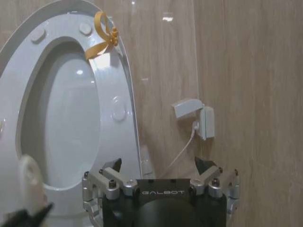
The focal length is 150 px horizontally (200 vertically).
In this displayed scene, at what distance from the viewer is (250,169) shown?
1.314 feet

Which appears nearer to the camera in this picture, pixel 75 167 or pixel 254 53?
pixel 254 53

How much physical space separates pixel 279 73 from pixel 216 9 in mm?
296

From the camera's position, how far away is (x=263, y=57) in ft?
1.068

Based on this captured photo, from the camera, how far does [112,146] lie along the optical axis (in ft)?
1.152

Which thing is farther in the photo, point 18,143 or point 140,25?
point 140,25

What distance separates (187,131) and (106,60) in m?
0.393

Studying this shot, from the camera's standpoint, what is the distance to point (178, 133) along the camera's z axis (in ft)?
2.101

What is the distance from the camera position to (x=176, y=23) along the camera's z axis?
0.649 meters

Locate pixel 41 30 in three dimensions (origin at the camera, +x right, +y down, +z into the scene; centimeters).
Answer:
(-31.0, -18.0, 41.7)

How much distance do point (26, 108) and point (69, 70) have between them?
130 mm

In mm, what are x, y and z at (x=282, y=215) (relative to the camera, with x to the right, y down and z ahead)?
(266, 152, 313)

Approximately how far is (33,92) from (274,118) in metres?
0.576

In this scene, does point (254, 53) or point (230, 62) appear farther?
point (230, 62)

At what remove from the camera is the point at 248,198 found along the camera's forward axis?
0.420 metres

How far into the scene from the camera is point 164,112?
25.18 inches

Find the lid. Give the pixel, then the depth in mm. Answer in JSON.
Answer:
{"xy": [61, 123], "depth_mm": 428}

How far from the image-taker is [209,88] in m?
0.604
